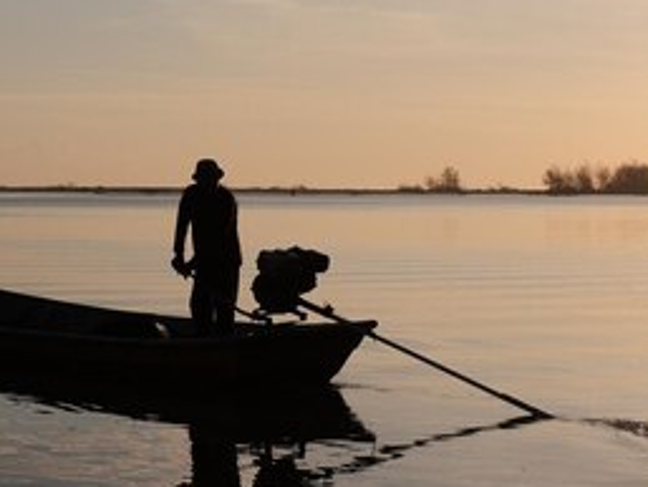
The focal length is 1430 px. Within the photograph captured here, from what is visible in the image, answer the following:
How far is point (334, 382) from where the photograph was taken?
22.6 m

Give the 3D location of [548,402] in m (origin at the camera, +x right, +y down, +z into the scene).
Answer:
(3.21, 2.28, 20.59)

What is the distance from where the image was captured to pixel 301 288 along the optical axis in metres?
19.8

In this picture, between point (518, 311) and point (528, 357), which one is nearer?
point (528, 357)

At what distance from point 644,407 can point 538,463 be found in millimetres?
5052

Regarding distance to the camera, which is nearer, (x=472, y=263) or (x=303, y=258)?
(x=303, y=258)

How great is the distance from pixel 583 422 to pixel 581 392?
2973mm

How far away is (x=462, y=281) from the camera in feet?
151

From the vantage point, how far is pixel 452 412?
19633mm

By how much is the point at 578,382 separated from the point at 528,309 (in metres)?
13.4

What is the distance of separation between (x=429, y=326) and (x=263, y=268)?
12195 mm

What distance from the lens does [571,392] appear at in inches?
851

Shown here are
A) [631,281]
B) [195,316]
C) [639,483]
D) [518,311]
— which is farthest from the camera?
[631,281]

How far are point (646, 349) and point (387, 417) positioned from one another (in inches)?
405

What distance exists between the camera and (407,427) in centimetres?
1827

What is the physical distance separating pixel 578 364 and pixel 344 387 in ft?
16.6

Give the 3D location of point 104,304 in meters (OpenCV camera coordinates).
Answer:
(-5.53, 1.53, 35.81)

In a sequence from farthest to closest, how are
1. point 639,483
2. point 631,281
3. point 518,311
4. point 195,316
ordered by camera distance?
point 631,281 → point 518,311 → point 195,316 → point 639,483

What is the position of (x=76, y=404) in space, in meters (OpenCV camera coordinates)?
(-3.41, 2.23, 19.57)

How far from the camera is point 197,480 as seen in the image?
14410 millimetres

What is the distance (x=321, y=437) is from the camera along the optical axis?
17.4m

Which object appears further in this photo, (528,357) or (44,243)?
(44,243)

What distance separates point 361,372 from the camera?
2403cm
